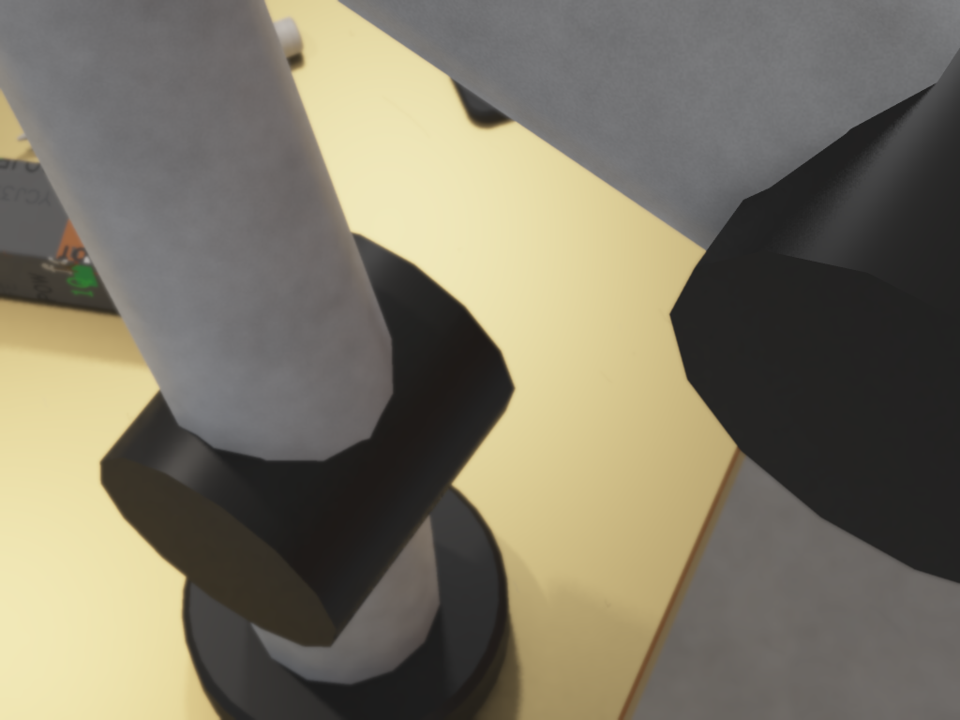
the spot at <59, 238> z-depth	1.052 metres
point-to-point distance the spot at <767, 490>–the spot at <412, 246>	0.842 metres
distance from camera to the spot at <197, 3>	0.622 metres
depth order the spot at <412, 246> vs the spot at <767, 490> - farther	the spot at <767, 490>
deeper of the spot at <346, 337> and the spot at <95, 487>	the spot at <95, 487>
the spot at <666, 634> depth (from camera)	1.010 metres
